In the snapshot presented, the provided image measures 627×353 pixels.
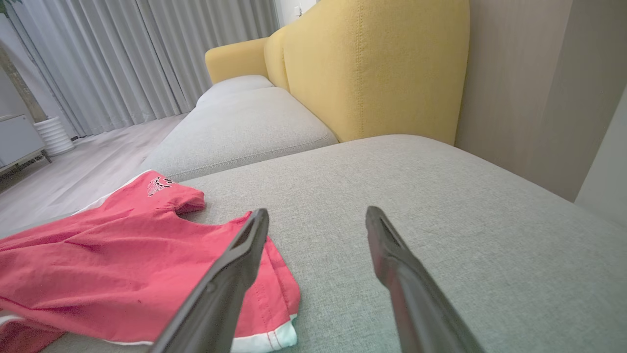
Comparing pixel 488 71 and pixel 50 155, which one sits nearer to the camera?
pixel 488 71

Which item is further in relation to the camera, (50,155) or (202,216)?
(50,155)

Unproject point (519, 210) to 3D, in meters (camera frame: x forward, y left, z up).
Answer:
(0.247, -0.215, -0.014)

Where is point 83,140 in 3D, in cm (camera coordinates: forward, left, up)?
(281.6, 278.7, 67.6)

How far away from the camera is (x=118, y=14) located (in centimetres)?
256.3

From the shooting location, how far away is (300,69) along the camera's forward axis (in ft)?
3.387

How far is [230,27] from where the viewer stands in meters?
2.893

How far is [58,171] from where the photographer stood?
192.2cm

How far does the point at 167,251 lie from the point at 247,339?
120 millimetres

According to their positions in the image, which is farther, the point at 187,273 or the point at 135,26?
the point at 135,26

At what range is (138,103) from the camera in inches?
118.25

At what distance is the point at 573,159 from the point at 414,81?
0.430 meters

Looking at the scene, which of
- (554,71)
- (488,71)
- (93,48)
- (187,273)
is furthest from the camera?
(93,48)

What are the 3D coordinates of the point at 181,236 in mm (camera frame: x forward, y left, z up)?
(244, 134, -41)

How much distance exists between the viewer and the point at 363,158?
1.277 feet

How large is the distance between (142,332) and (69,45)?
4.017 m

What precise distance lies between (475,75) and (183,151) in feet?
2.490

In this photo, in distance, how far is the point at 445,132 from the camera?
0.644m

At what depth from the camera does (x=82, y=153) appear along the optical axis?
2.296 metres

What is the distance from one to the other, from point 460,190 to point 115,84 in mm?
3907

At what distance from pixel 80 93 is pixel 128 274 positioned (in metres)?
3.963

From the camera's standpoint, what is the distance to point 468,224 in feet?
0.772

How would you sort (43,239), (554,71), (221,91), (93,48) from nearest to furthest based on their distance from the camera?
(43,239)
(554,71)
(221,91)
(93,48)
